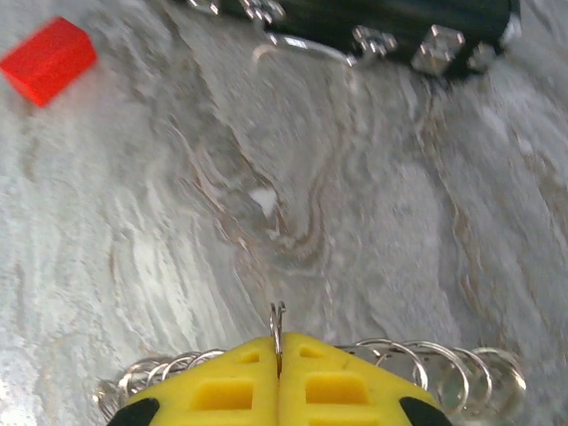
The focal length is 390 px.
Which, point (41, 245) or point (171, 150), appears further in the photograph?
point (171, 150)

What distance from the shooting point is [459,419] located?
250 millimetres

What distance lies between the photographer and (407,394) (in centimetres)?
6.5

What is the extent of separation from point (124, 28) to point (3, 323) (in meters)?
0.245

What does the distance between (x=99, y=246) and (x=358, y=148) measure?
0.205 metres

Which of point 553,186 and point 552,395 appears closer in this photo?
point 552,395

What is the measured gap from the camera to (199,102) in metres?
0.307

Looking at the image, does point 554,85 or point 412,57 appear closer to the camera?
point 412,57

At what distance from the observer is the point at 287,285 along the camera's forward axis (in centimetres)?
26.5

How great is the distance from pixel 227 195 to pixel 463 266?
0.594ft

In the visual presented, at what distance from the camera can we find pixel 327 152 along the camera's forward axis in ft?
1.008

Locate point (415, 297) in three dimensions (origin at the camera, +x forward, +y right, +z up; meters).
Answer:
(0.275, 0.092, -0.059)

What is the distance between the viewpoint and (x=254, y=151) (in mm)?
298

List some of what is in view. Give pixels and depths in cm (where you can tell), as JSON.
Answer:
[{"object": "keyring", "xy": [276, 319]}, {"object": "slim metal handle", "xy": [303, 47], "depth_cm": 33.6}, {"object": "table", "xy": [152, 218], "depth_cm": 26.8}]

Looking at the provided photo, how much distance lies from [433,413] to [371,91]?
1.026 feet

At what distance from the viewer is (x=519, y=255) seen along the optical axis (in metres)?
0.299

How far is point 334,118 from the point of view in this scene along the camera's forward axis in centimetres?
32.0

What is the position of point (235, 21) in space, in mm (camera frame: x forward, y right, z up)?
(343, -43, 171)
